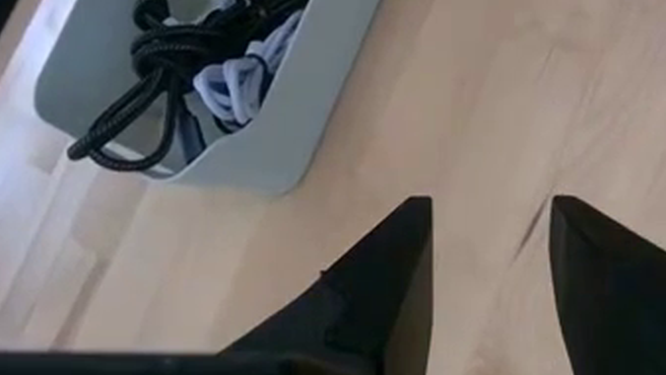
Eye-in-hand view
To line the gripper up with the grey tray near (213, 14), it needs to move 12.5 centimetres left.
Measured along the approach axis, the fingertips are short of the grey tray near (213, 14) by 24.6 centimetres.
